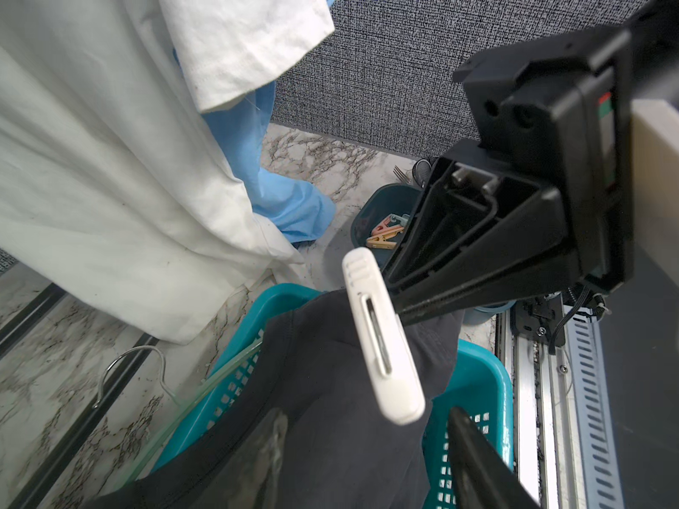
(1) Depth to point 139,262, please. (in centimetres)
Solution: 35.9
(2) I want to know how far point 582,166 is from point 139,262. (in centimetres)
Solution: 41.9
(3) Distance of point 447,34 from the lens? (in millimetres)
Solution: 525
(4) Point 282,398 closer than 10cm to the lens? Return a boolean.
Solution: false
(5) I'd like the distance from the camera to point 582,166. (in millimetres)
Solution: 81
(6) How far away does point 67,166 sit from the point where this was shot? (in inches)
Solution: 11.6
